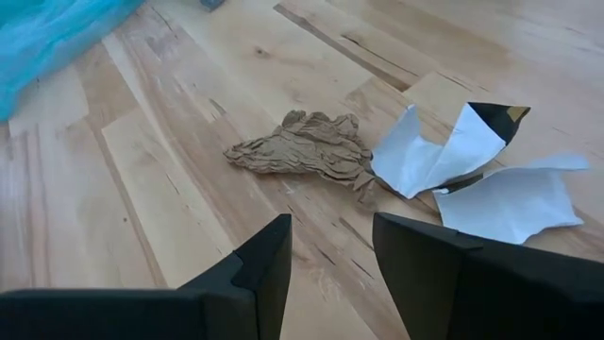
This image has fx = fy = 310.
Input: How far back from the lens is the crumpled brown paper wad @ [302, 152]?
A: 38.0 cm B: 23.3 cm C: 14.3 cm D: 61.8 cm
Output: B: 23.3 cm
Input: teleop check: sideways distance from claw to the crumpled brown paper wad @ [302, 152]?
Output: left: 1.2 cm
